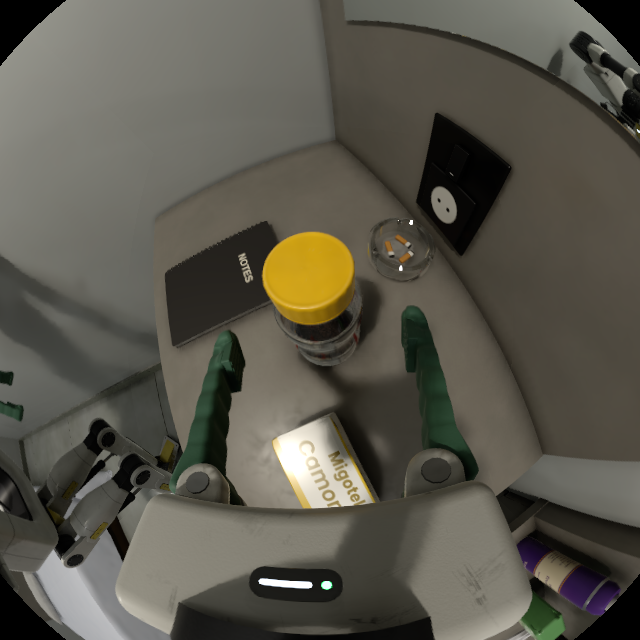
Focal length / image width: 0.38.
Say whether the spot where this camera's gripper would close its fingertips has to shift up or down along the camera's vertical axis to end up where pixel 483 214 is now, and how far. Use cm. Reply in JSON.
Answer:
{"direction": "up", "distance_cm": 13.0}

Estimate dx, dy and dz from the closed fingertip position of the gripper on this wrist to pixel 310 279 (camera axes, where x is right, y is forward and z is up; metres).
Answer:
(-0.006, -0.017, 0.040)

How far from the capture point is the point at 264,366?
1.029ft

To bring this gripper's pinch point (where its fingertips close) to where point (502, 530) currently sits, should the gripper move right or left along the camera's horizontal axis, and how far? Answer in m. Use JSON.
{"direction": "right", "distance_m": 0.040}

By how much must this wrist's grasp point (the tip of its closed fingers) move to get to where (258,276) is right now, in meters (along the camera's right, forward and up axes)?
(-0.090, 0.173, 0.077)

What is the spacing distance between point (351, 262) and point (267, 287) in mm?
58

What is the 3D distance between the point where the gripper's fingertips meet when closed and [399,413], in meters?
0.170

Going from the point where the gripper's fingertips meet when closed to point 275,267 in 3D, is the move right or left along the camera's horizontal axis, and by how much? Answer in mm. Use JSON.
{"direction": "left", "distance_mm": 31}

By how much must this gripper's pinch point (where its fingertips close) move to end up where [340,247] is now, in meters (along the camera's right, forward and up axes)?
(0.015, -0.010, 0.064)

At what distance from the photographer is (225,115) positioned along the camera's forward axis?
13.54 inches

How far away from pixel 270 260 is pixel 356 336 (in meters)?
0.137

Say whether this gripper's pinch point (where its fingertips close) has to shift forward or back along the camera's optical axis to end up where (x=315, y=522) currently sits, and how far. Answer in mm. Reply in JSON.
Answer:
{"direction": "back", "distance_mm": 134}

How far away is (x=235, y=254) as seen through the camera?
370 mm

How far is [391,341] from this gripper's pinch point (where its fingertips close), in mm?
160

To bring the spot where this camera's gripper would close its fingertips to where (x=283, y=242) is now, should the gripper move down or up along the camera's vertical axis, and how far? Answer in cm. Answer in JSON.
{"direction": "up", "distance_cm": 7.0}

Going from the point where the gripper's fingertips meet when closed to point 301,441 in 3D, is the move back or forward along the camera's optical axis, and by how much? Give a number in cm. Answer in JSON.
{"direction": "forward", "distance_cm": 2.9}

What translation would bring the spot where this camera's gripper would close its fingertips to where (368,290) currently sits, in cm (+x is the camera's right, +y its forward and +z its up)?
(6.7, 15.8, 5.4)

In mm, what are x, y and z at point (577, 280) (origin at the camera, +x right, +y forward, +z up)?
(228, 130, 35)

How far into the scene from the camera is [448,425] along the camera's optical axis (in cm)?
7.5

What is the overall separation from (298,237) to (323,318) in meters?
0.062
